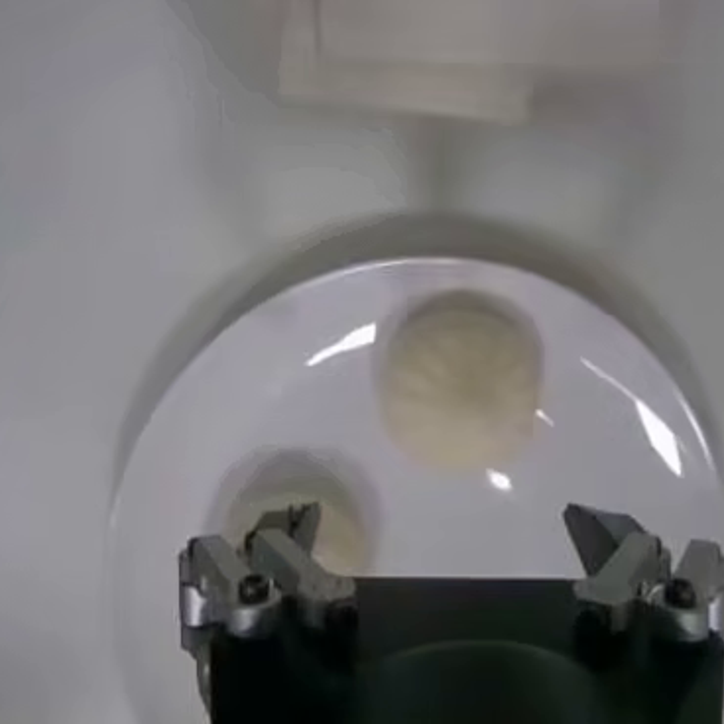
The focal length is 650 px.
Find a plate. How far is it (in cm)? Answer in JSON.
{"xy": [264, 423], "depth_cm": 31.6}
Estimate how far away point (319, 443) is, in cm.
32.4
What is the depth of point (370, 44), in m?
0.324
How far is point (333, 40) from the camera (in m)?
0.322
